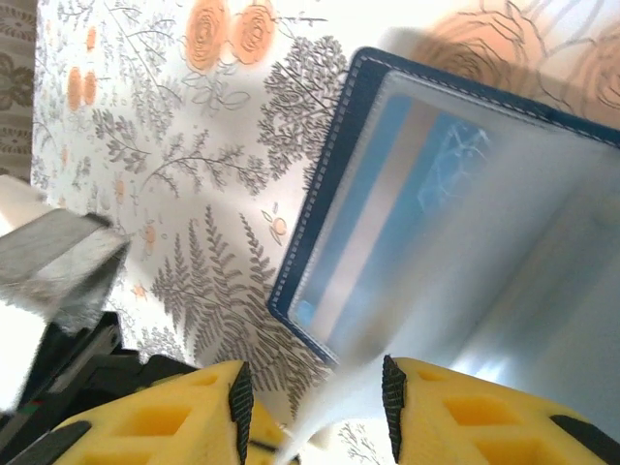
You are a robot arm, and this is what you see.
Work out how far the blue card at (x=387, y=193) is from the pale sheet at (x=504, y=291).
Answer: ~44 mm.
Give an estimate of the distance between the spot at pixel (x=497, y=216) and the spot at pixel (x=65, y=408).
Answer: ~147 mm.
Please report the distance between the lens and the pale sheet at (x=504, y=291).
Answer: ~105 mm.
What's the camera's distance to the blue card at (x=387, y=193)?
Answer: ~117 mm.
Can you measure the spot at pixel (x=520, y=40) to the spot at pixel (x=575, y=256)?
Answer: ~59 mm.
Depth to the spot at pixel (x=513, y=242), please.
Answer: ~101 mm.
